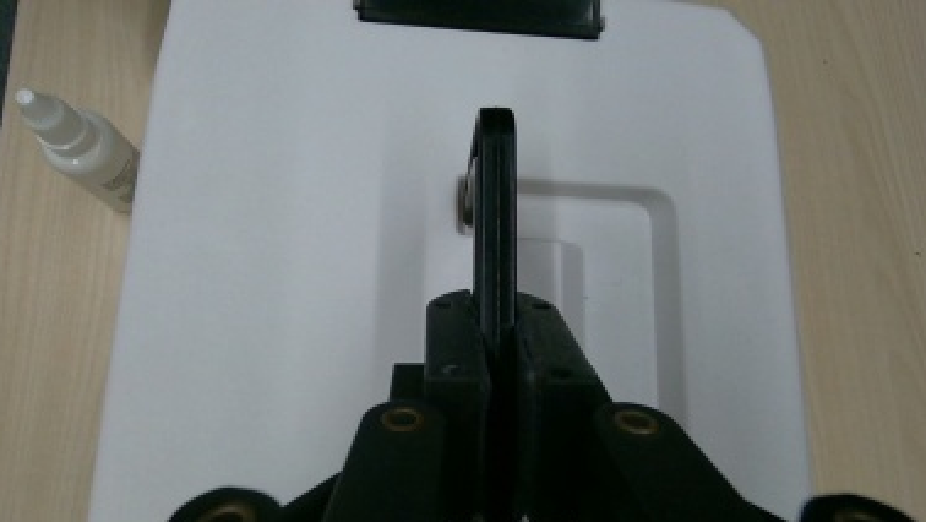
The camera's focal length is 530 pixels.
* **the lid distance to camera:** 8in
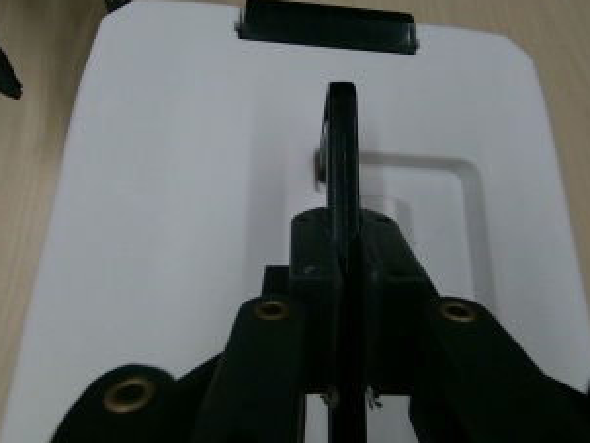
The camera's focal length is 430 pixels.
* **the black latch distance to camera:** 6in
